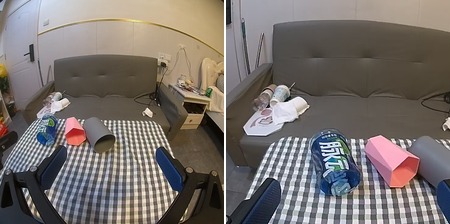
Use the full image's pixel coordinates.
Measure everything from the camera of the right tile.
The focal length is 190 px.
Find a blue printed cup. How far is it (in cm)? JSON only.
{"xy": [334, 166], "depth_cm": 27.3}
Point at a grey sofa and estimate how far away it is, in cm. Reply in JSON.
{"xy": [366, 76], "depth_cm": 107.9}
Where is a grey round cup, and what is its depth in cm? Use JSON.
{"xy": [437, 159], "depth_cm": 30.1}
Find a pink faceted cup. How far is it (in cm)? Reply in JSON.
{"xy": [392, 165], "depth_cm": 29.2}
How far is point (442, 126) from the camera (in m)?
0.855
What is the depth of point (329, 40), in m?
1.001
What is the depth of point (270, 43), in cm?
107.7
